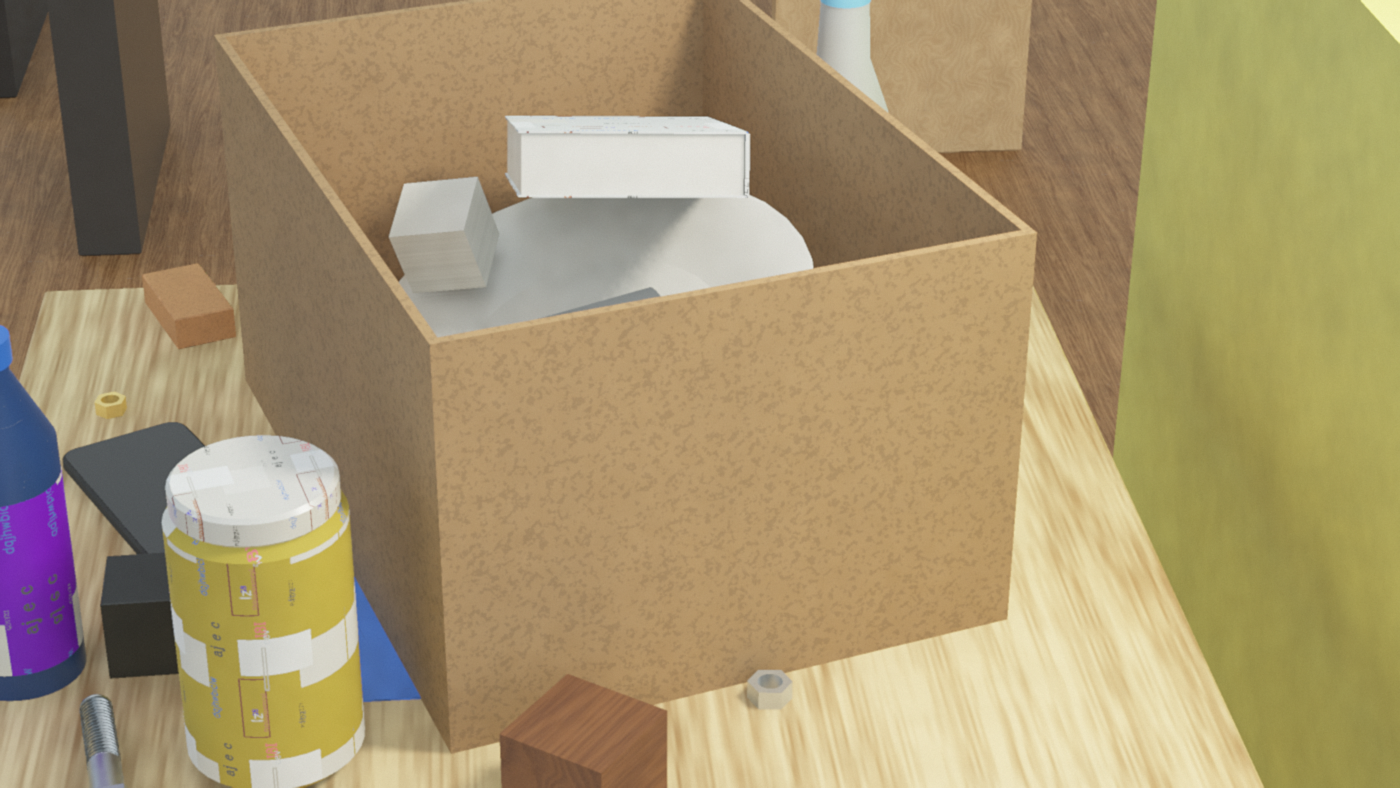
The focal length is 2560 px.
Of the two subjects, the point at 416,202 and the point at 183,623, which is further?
the point at 416,202

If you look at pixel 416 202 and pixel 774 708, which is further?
pixel 416 202

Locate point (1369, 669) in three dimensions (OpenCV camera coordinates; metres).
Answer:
(0.335, 0.138, 1.282)

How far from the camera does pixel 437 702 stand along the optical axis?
1.22 meters

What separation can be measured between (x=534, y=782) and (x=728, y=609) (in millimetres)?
151

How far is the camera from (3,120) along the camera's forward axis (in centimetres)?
388.7

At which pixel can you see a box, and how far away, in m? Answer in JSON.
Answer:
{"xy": [189, 306], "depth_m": 1.579}

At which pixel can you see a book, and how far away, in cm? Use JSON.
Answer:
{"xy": [627, 157], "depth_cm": 129.8}

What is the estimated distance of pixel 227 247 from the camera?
137.94 inches

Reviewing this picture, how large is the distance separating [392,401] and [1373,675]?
1.655 ft

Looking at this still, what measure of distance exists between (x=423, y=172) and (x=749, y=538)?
0.40 meters

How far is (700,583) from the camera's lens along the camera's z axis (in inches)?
48.44

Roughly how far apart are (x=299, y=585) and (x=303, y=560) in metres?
0.01

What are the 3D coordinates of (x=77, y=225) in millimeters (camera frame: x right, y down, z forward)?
(-838, -227, 3450)

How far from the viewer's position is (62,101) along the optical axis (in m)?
3.36

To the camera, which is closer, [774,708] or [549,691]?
[549,691]

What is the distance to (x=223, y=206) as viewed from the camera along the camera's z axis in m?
3.62

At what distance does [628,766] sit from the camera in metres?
1.14

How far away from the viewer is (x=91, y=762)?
46.52 inches
